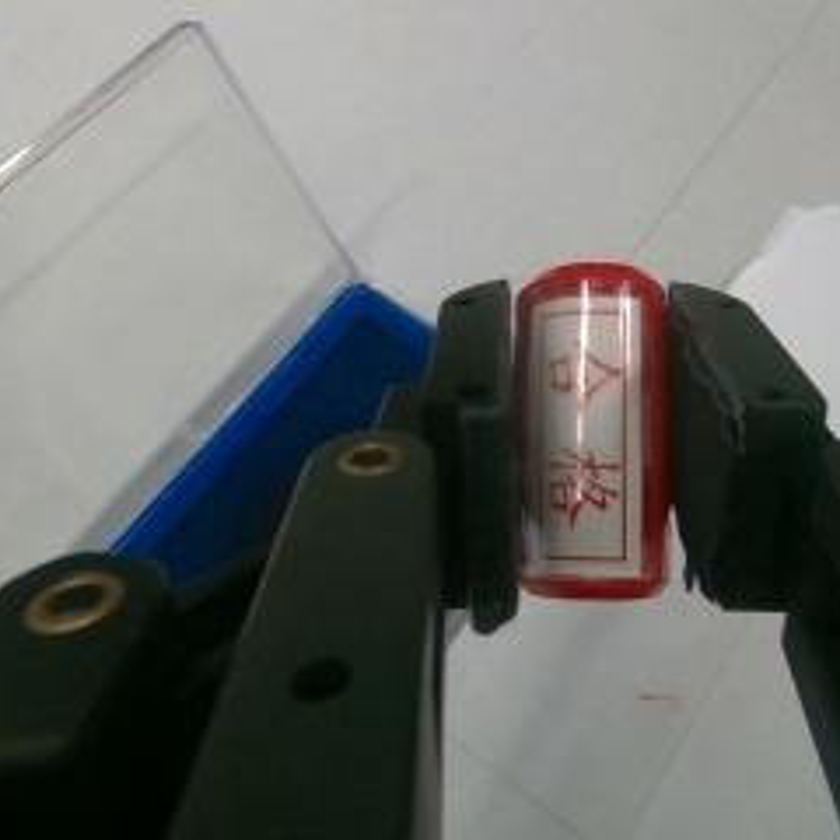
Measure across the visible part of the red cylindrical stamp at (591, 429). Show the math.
Real size ≈ 4.7 cm
Opposite edges: (591, 264), (591, 596)
Size in pixels = 596 - 264 = 332 px
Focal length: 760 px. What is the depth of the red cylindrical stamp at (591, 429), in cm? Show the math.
Distance = focal length * real size / size in pixels = 760 * 4.7 / 332 = 10.8 cm
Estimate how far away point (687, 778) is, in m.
0.198
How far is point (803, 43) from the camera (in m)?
0.302
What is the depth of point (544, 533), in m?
0.104
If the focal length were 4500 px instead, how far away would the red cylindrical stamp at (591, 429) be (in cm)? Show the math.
Distance = focal length * real size / size in pixels = 4500 * 4.7 / 332 = 63.7 cm
